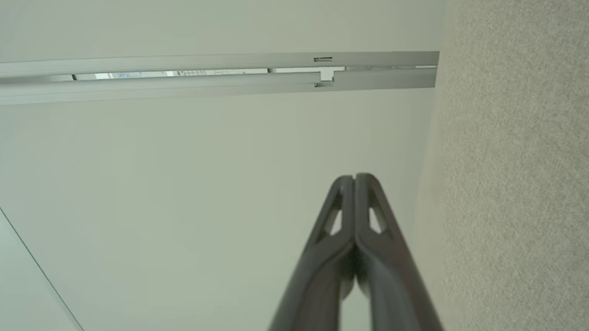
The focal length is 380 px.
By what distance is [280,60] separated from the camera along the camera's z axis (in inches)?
26.36

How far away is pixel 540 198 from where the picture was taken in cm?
19.0

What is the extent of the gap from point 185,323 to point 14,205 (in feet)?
1.607

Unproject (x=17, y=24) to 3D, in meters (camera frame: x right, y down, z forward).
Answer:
(-0.452, -0.233, 0.654)

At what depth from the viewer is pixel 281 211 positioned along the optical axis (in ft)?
2.769

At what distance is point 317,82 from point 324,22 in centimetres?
10.8

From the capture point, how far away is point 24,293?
98.2 cm

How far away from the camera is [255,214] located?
0.849m

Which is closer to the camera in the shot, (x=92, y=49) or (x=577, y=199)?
(x=577, y=199)

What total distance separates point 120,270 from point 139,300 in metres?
0.105

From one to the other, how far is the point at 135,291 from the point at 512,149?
0.977m

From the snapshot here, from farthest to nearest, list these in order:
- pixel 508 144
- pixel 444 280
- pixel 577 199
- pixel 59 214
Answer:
pixel 59 214 → pixel 444 280 → pixel 508 144 → pixel 577 199

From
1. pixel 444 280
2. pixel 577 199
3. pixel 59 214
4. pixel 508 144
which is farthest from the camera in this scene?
pixel 59 214

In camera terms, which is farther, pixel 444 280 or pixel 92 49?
pixel 92 49

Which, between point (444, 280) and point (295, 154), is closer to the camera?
point (444, 280)

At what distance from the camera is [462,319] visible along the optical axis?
32.0 centimetres

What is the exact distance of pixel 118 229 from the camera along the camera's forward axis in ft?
2.878

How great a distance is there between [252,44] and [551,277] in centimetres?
58.0

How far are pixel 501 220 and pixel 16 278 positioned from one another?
109.5 cm

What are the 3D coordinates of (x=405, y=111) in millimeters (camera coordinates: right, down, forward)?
(217, -106, 714)

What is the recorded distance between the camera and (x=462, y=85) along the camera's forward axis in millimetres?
290

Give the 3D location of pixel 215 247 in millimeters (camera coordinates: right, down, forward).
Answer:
(-178, 189, 902)

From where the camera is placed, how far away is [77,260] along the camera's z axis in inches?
36.52
